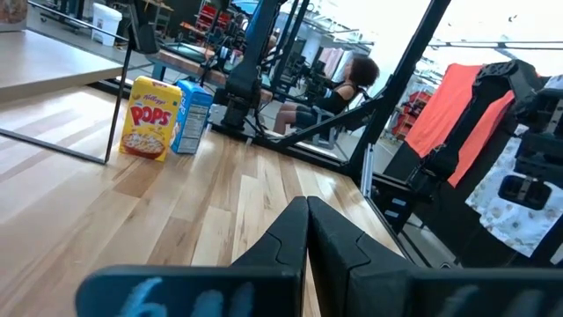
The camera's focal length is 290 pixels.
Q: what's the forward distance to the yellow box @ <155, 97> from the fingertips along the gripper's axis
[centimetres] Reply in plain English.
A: Counting only the direction the gripper points, the yellow box @ <155, 97> is ahead of the jaw tips by 35.2 cm.
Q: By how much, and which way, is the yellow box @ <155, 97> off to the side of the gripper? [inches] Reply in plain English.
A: The sideways correction needed to align the end effector with the yellow box @ <155, 97> is 8.3 in to the left.
